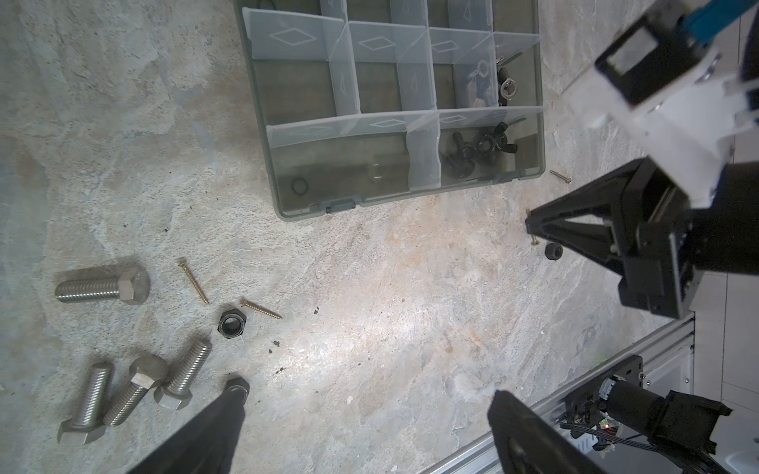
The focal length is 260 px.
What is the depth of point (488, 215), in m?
0.342
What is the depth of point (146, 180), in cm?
21.0
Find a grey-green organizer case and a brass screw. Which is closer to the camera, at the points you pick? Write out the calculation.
Grey-green organizer case: at (372, 76), depth ≈ 26.8 cm
Brass screw: at (183, 262), depth ≈ 22.3 cm
Depths: 22.3 < 26.8
Closer: brass screw
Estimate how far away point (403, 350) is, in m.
0.312
